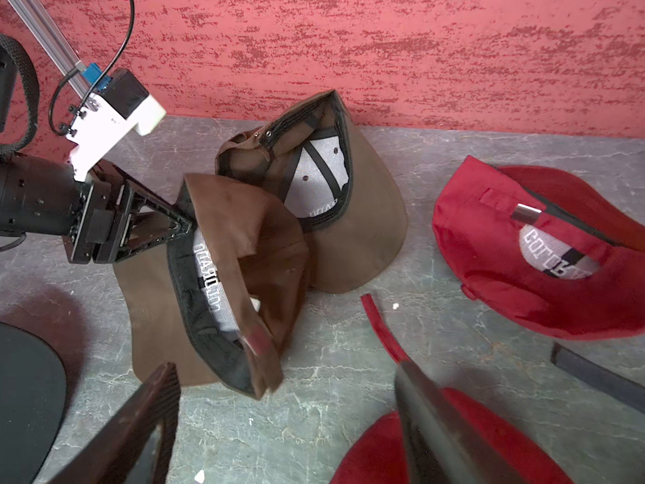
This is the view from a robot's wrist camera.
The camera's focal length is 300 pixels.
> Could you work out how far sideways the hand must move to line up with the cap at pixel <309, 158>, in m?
0.034 to the right
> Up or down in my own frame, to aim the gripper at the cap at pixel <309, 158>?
down
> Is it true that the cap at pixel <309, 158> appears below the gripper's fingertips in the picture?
no
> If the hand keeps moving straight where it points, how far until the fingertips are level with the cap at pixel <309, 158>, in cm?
38.4
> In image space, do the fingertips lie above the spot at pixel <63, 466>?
yes
